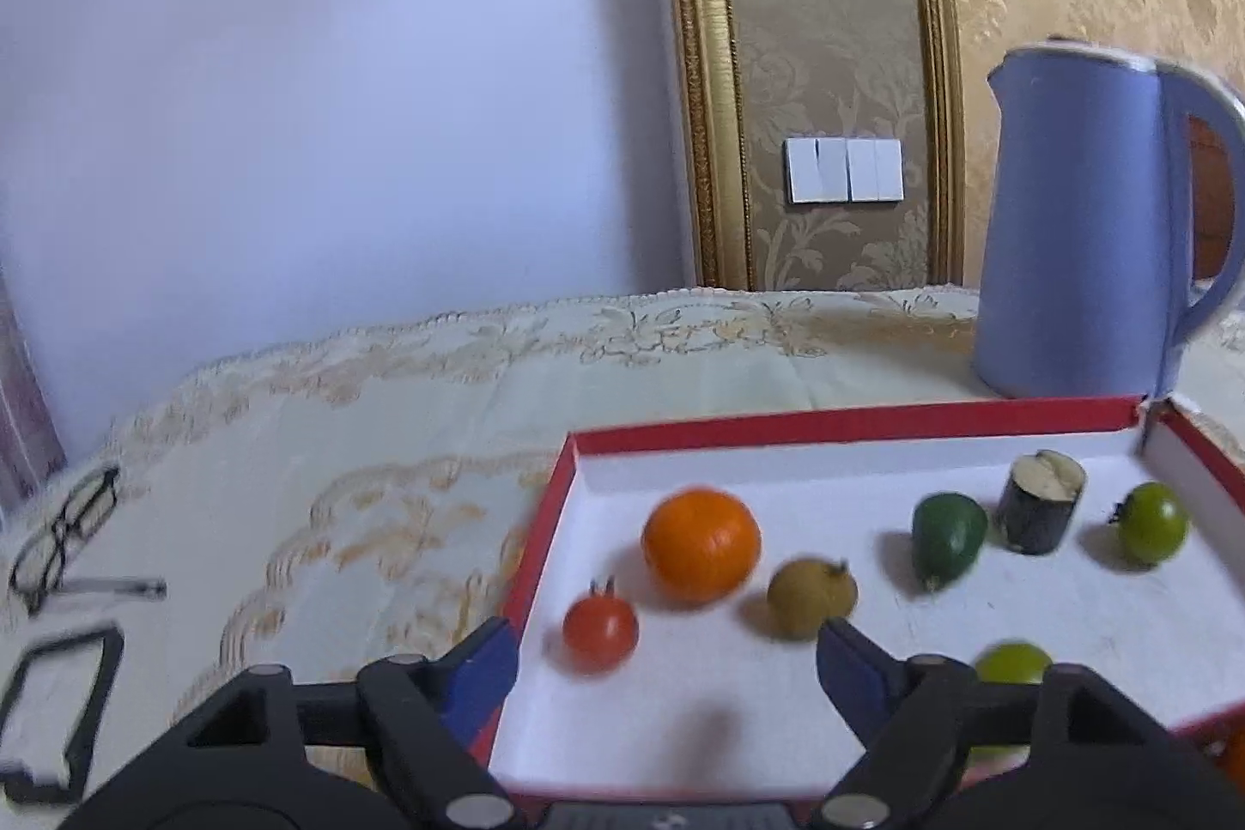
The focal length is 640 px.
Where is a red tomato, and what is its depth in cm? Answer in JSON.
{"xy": [600, 633], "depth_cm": 20.5}
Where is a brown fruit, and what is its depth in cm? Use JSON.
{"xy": [812, 600], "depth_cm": 20.5}
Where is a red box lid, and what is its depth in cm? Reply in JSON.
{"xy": [859, 423], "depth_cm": 29.1}
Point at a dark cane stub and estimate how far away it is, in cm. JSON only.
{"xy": [1040, 502], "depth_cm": 22.5}
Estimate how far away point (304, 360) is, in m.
0.565
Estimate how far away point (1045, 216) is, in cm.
30.4
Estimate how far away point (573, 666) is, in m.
0.217
